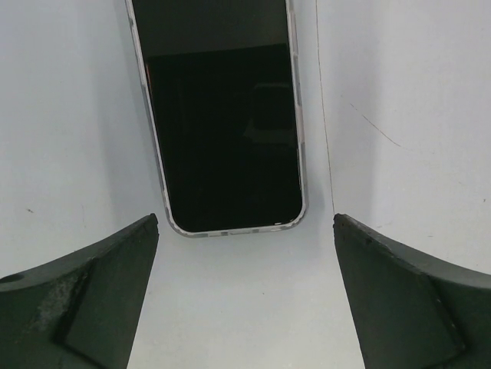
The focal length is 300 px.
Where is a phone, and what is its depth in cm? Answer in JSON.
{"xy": [219, 59], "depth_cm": 14.0}
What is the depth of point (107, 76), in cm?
15.0
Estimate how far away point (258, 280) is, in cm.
17.3
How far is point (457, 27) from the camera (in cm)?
13.8
